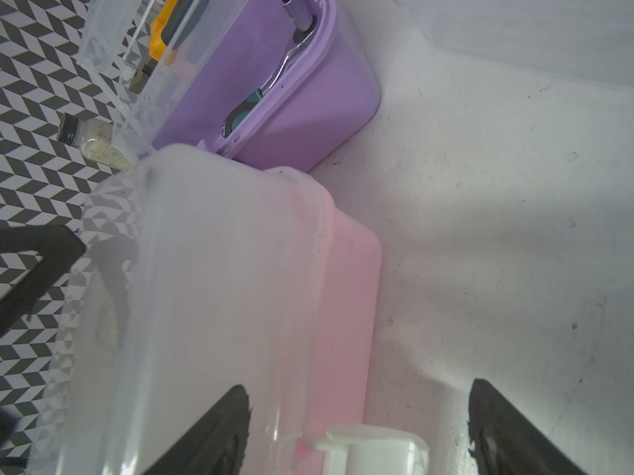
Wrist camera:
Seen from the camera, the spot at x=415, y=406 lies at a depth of 0.151 metres.
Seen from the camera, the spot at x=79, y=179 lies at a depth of 0.589 metres.
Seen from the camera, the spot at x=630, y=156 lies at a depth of 0.116 metres.
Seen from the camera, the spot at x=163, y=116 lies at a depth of 0.279 metres.
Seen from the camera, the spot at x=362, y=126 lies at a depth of 0.202 metres.
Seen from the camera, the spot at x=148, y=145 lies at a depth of 0.309 metres.
